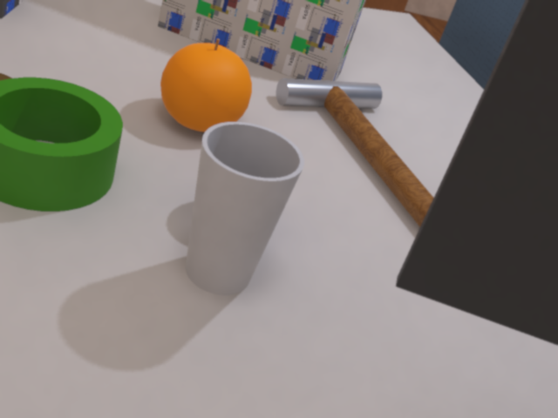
the cup located at (x=238, y=202) depth estimate	496 millimeters
estimated depth of the hammer located at (x=360, y=132)	753 millimeters
depth reading for the spot at pixel (x=513, y=185)	355 millimeters
the spot at pixel (x=318, y=83) depth from viewpoint	801 millimeters
